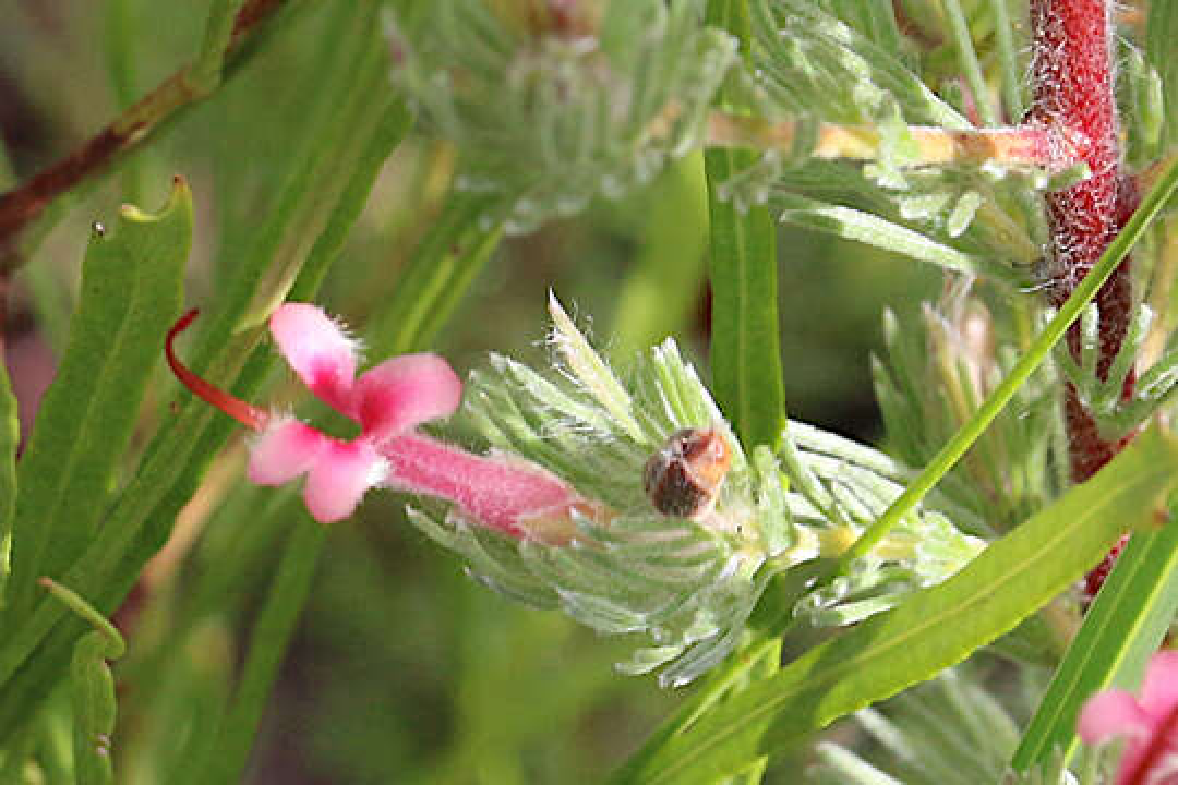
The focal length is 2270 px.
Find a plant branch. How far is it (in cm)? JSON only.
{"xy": [926, 142], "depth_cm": 9.4}
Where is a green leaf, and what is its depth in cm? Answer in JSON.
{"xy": [886, 236], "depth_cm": 10.1}
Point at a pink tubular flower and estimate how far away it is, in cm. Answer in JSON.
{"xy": [385, 435], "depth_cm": 9.7}
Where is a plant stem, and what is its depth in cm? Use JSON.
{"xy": [1019, 367], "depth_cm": 9.4}
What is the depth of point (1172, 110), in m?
0.107
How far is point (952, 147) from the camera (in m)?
0.095
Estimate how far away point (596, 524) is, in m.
0.098
